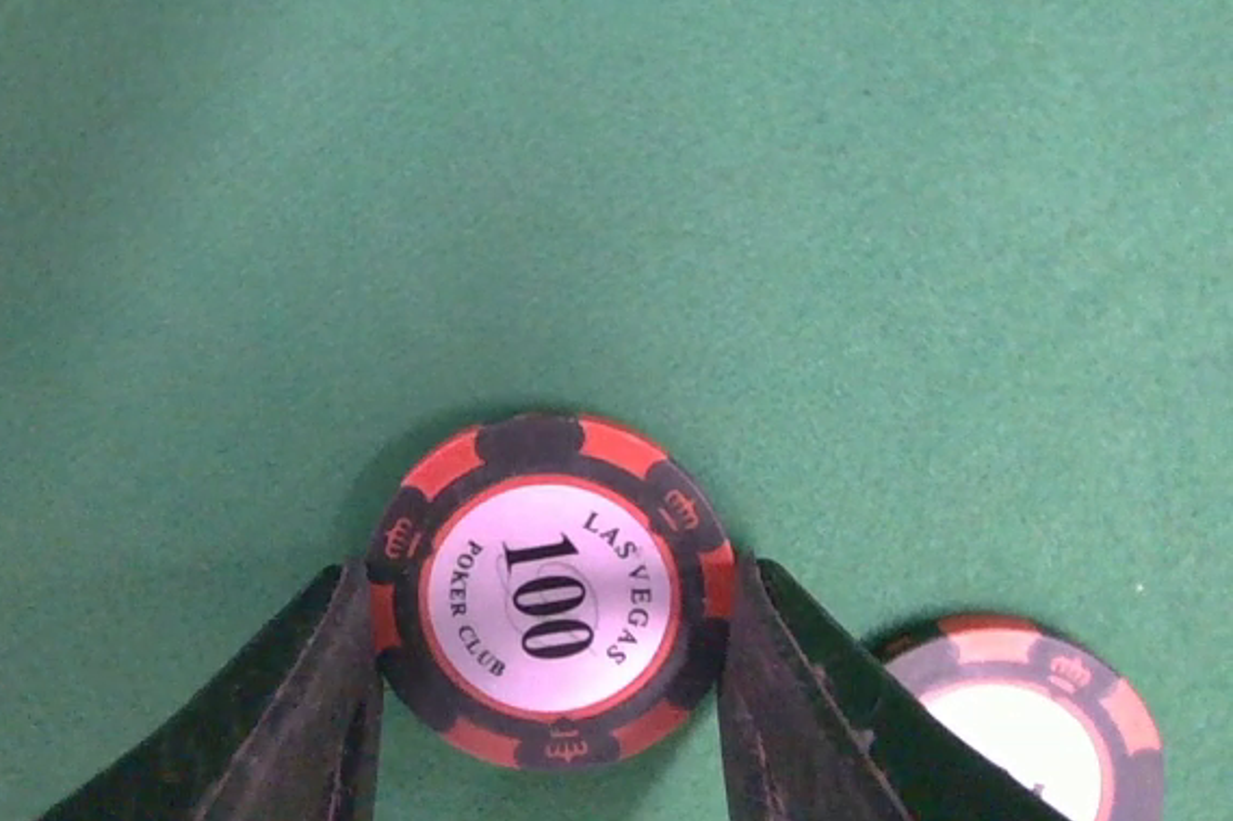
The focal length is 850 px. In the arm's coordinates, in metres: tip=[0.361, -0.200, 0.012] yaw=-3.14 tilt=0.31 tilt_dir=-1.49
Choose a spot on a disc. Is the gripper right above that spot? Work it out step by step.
Disc: at (551, 562)
Going straight down, the gripper lands at: (544, 616)
Gap right in the picture ≈ 0.001 m
Gap up in the picture ≈ 0.009 m
Picture right, in the arm's axes = (cos(yaw), sin(yaw)) = (cos(-3.14), sin(-3.14)) = (-1.000, -0.002)
Picture up, in the arm's axes = (-sin(yaw), cos(yaw)) = (0.002, -1.000)
Move = gap right * picture right + gap up * picture up = 0.001 * (-1.000, -0.002) + 0.009 * (0.002, -1.000) = (-0.001, -0.009) m
New position = tip + move = (0.361, -0.200) + (-0.001, -0.009) = (0.360, -0.209) m
Distance to move = sqrt((-0.001)^2 + (-0.009)^2) = 0.009 m
Lined up (within 0.02 m)? 0.009 < 0.02, so yes
